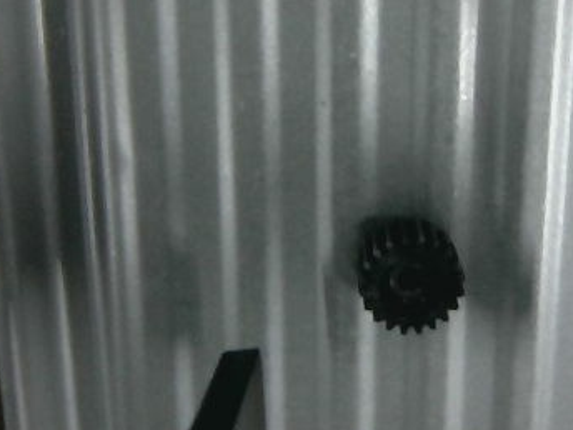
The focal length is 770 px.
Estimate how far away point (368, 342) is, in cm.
17.0
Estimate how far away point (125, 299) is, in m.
0.165
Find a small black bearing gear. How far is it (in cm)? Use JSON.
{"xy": [412, 277], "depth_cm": 15.9}
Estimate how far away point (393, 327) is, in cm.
17.0
